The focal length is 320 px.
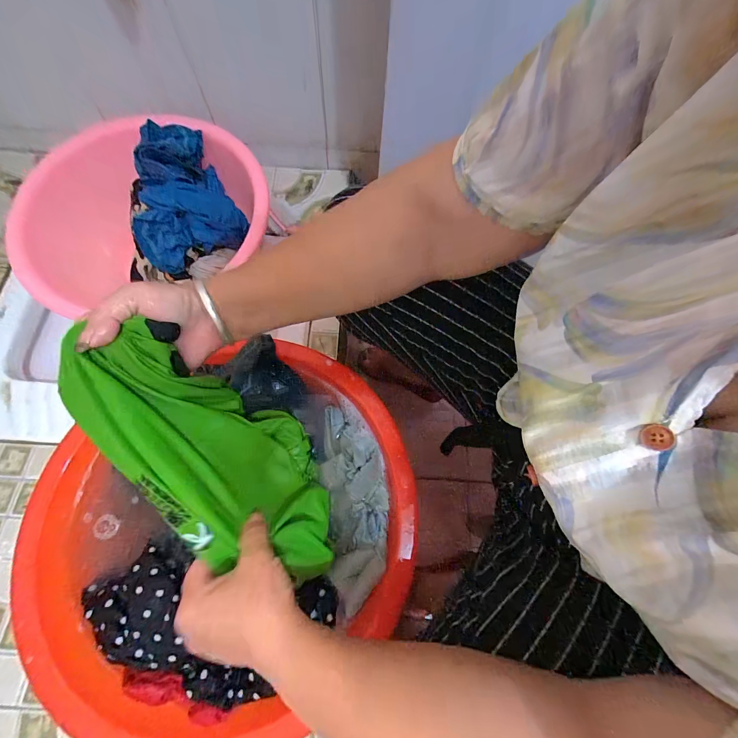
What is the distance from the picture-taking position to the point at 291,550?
0.297m

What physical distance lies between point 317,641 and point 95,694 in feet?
0.937

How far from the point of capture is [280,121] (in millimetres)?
605

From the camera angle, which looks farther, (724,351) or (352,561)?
(352,561)

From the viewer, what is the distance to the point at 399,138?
1.351 feet

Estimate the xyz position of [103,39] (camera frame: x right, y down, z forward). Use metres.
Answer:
(-0.413, -0.513, 0.497)

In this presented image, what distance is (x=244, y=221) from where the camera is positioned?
53.9 cm

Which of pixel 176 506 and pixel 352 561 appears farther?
pixel 352 561

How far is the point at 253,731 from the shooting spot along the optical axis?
0.294 metres

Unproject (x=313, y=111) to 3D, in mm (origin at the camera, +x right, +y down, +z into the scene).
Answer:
(-99, -460, 571)

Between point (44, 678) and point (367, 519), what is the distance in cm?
33.4

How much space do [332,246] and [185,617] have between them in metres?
0.291

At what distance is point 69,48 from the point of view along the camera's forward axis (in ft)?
1.690

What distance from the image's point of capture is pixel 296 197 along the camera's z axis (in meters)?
0.645

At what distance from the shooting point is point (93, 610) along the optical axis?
12.94 inches

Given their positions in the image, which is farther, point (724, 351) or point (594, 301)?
point (594, 301)

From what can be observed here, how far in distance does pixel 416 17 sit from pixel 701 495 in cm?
35.7

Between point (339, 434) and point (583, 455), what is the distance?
0.952 ft

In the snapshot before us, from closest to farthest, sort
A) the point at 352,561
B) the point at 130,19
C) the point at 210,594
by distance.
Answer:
the point at 210,594, the point at 352,561, the point at 130,19

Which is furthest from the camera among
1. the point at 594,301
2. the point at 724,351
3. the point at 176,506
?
the point at 176,506

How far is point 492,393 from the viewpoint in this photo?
358mm

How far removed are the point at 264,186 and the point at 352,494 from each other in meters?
0.495

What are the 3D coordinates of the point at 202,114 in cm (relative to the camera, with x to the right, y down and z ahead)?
(-31.9, -48.8, 61.2)
